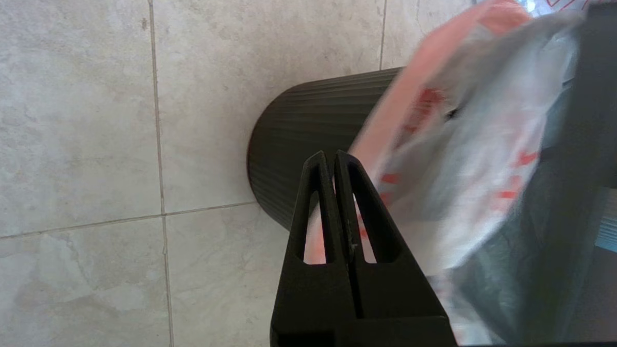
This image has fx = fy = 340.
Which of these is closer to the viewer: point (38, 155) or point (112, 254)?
Point (38, 155).
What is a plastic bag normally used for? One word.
Carrying
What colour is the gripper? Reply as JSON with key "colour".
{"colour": "black"}
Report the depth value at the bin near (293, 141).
Roughly 0.314 meters.
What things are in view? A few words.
Dark bin, plastic bag, tiled floor, gripper
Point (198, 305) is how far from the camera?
Roughly 0.408 meters.
